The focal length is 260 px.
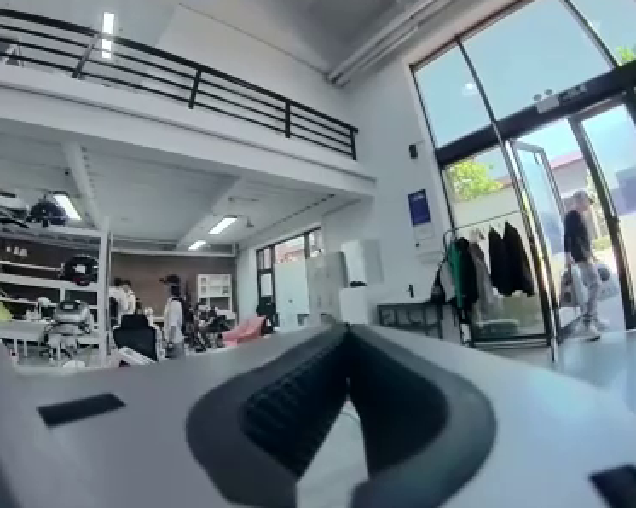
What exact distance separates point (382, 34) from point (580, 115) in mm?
3030

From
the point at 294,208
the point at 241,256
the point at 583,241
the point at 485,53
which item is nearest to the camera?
the point at 583,241

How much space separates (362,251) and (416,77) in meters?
2.961

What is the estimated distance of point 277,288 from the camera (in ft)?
19.184

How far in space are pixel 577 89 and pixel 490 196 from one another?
1.665 m

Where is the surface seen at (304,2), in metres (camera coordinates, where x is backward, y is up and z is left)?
(-3.128, 4.283, 0.392)

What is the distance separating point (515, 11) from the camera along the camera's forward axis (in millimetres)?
1863

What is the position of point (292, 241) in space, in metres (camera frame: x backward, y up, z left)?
(-5.589, 0.268, 0.555)

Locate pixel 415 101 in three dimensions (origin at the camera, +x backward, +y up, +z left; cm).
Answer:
(-310.2, 219.6, -140.1)

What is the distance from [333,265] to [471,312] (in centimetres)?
205.7

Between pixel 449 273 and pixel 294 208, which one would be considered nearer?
pixel 449 273

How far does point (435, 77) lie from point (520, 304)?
344.5cm

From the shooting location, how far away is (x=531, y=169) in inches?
87.84

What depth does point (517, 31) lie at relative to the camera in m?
1.947

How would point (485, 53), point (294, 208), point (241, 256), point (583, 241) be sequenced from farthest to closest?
point (241, 256)
point (294, 208)
point (485, 53)
point (583, 241)

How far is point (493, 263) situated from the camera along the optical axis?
2.368 metres

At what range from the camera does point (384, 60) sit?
11.189 feet

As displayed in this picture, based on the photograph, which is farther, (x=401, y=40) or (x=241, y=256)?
(x=241, y=256)

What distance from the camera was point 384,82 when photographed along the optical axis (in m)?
3.465

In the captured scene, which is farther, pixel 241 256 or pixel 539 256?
pixel 241 256

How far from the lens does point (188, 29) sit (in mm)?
2660

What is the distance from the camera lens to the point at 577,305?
6.405ft

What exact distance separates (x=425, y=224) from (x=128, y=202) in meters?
4.576
